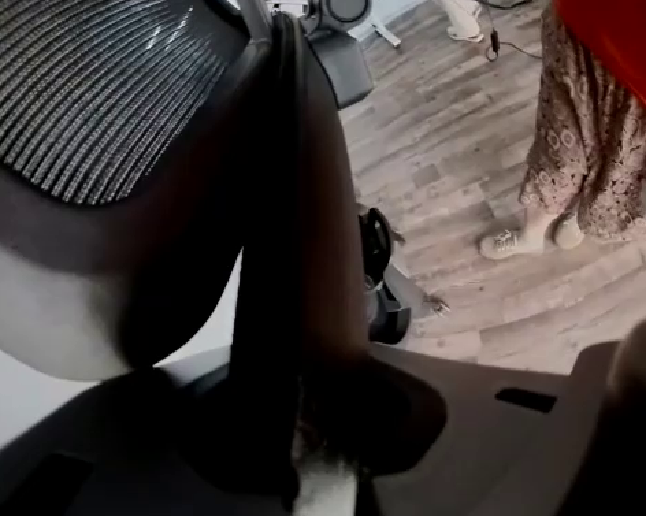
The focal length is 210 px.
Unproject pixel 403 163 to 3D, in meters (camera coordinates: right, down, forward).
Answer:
(0.446, -0.507, 1.033)

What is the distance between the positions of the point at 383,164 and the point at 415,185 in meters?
0.25

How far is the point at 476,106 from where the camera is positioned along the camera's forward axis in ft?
2.58

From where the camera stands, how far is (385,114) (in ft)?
3.76

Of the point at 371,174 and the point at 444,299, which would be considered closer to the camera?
the point at 444,299

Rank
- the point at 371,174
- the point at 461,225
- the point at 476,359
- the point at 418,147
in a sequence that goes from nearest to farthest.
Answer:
the point at 476,359, the point at 461,225, the point at 418,147, the point at 371,174

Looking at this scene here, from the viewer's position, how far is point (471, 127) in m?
0.81

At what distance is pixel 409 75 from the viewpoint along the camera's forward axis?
1058 mm

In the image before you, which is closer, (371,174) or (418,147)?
(418,147)

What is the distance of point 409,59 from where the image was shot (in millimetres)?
1066

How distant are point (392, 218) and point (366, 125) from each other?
0.72 meters

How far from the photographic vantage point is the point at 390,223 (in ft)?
3.38

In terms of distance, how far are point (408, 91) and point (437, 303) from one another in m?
1.28

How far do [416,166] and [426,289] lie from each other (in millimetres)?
622

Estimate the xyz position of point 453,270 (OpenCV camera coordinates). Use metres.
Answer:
(0.553, 0.059, 0.813)

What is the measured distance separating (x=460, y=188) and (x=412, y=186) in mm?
233

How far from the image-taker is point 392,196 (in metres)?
1.05

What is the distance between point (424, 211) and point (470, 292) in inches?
16.24

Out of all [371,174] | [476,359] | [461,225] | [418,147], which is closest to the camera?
[476,359]

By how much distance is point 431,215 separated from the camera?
905 millimetres

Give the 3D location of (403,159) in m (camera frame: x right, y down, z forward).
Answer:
(0.449, -0.532, 1.034)

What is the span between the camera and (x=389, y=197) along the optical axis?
3.466ft

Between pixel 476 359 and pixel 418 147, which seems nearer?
pixel 476 359
